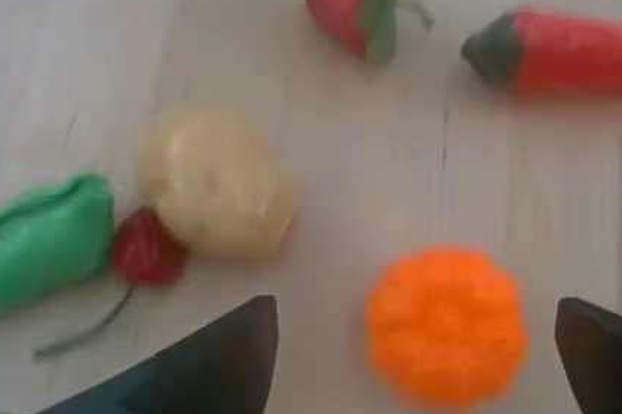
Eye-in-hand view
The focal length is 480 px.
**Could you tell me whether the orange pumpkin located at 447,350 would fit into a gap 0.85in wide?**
No.

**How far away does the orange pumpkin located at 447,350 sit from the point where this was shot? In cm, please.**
I'd estimate 14.0cm.

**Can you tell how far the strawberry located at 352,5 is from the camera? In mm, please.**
Estimated at 174mm.

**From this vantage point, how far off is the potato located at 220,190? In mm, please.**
The camera is 144mm from the potato located at 220,190.

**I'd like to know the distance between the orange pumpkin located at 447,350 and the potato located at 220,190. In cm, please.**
Estimated: 8.3cm.

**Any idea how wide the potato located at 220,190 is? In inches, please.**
Approximately 1.6in.

